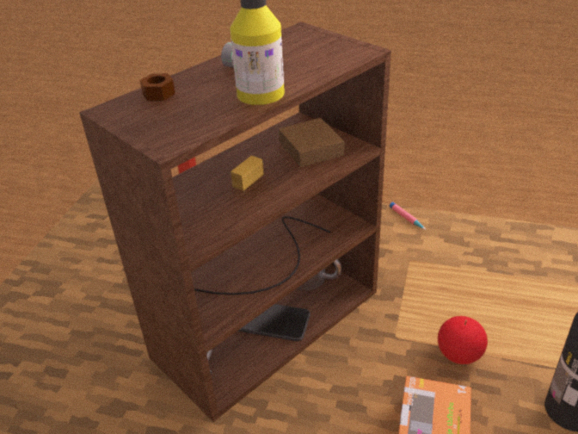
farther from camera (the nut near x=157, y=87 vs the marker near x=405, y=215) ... marker
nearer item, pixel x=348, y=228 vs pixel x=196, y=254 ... pixel x=196, y=254
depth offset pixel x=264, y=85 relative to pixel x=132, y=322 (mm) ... -384
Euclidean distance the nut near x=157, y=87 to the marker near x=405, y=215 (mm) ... 715
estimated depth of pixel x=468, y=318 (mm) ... 1011
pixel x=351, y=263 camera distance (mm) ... 1158
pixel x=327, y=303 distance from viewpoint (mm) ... 1129
